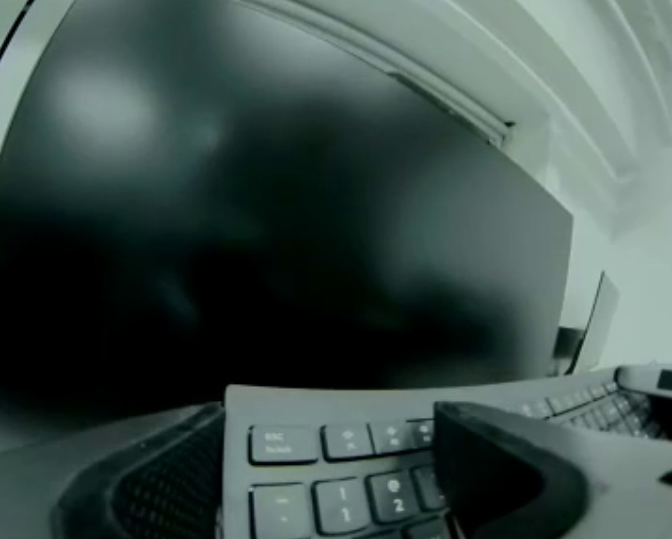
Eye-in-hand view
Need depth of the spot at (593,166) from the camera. approximately 112 centimeters
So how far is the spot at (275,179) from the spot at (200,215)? approximately 4 centimeters
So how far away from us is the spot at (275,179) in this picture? approximately 15 centimeters
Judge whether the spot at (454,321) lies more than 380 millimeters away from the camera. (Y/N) N
